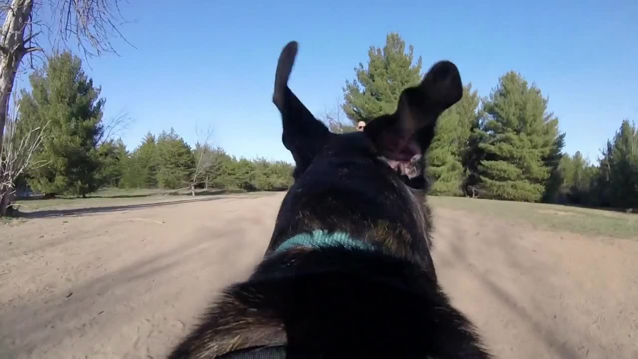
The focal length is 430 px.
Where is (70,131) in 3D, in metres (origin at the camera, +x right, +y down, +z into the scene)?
(-17.35, -3.35, 29.64)

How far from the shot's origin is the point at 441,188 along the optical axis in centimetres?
3434

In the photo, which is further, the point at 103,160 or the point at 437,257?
the point at 103,160

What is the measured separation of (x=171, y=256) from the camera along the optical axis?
8531 millimetres

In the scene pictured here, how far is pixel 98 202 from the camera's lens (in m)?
23.6

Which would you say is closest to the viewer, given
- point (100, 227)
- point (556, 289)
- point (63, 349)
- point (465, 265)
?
point (63, 349)

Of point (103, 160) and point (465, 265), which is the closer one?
point (465, 265)

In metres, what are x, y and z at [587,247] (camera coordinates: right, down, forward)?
(5.92, 1.50, 9.38)

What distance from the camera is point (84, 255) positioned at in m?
7.89

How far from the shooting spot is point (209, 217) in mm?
14000

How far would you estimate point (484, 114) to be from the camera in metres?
39.9

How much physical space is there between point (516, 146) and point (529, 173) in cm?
251

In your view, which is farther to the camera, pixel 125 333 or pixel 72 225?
pixel 72 225

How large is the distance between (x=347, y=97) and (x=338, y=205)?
30.3 metres

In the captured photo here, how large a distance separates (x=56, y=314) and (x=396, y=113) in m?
5.54

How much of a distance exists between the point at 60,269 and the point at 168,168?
3971 cm

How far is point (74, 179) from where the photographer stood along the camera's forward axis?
30562 millimetres

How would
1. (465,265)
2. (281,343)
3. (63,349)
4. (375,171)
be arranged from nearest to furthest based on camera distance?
(281,343), (375,171), (63,349), (465,265)

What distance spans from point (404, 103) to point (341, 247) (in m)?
0.67

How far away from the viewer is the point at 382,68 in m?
28.0

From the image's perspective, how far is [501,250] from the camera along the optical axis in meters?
9.50

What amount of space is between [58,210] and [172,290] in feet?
39.4

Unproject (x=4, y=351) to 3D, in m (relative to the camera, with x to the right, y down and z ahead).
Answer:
(-3.27, 1.78, 4.41)
